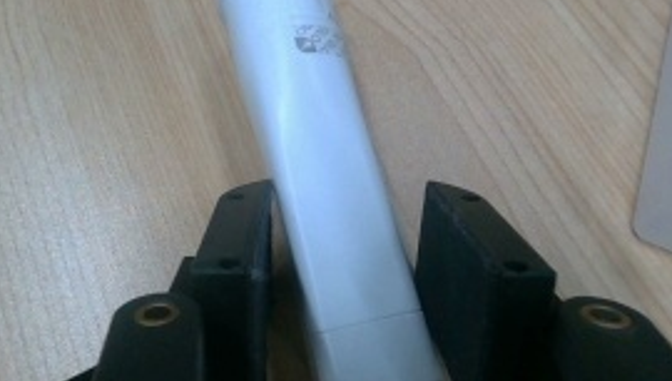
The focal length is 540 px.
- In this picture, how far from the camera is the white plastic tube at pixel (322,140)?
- ~101 mm
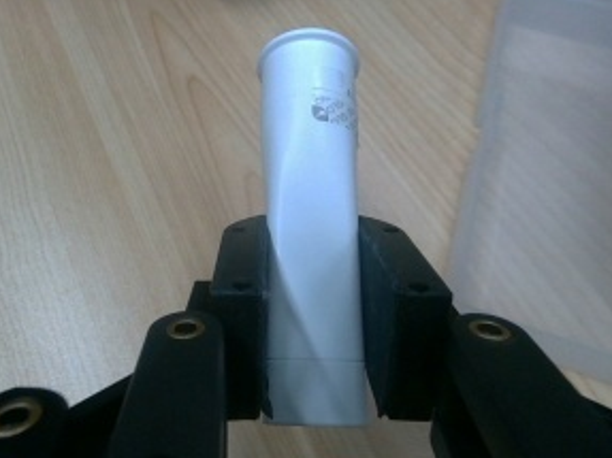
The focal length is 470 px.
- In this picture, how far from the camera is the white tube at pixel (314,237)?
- ~97 mm
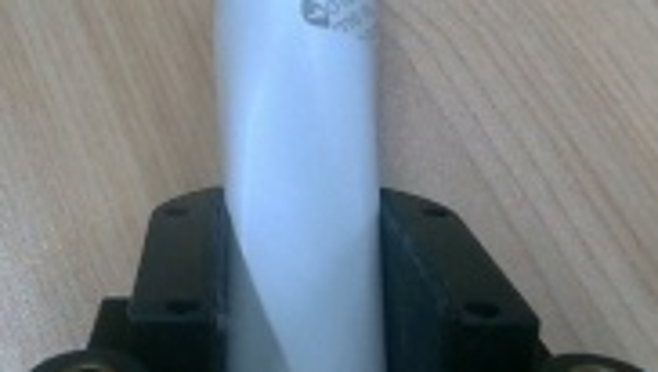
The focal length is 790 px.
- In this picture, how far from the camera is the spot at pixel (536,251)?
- ~121 mm
